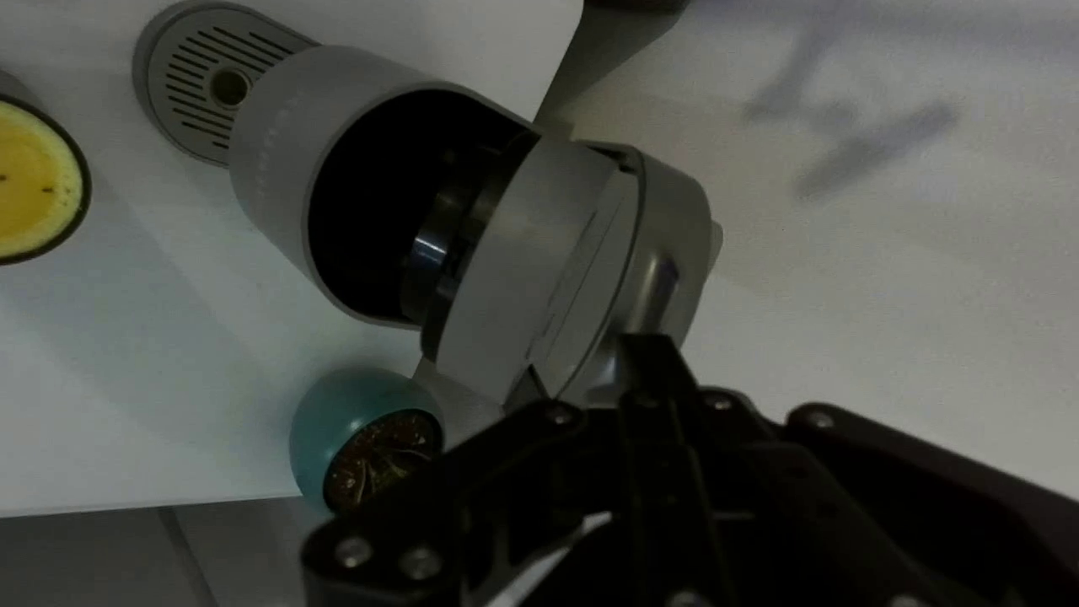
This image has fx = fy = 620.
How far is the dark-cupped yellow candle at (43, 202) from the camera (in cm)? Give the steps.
Physical size ≈ 7.2 cm
Edge pixels: (43, 120), (43, 251)
Size in the image = 251 - 120 = 131 px
Depth = focal length · physical size / size in the image = 620 · 7.2 / 131 = 34.1 cm
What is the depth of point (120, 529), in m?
0.92
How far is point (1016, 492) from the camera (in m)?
0.10
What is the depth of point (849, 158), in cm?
69.2
